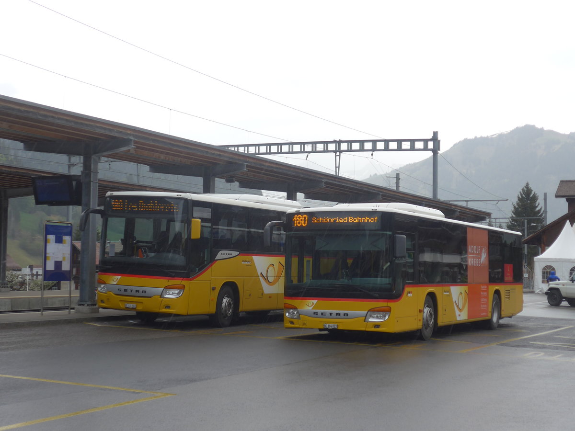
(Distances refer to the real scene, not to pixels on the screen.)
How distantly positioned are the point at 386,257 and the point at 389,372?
12.5 feet

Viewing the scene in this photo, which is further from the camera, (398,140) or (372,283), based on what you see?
(398,140)

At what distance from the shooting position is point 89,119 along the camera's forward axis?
17.8 metres

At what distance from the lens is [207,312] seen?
54.2 feet

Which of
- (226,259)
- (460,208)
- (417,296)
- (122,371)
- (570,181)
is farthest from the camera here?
(570,181)

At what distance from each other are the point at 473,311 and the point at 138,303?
7.92m

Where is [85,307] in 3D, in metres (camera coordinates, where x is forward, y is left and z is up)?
(19.52, 5.58, -2.55)

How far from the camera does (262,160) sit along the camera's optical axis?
25.0 meters

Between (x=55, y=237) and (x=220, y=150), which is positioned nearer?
(x=55, y=237)

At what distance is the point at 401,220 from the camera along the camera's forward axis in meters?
13.9

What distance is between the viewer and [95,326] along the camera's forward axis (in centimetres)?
1655

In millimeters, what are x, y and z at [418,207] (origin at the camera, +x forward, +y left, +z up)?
(15406, -2847, 183)

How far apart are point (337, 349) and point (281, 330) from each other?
4.19 m

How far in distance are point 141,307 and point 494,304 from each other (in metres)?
9.13

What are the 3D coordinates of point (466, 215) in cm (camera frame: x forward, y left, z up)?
(4678, -1185, -2)

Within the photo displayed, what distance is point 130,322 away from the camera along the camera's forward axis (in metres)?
18.1

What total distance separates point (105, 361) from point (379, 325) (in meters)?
5.15

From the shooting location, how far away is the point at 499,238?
19000 millimetres

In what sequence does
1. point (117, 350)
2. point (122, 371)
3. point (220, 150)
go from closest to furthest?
point (122, 371) → point (117, 350) → point (220, 150)

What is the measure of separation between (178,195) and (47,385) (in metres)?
7.93

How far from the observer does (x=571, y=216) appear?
55594mm

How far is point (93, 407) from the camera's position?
7176mm

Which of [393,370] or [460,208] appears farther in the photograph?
[460,208]
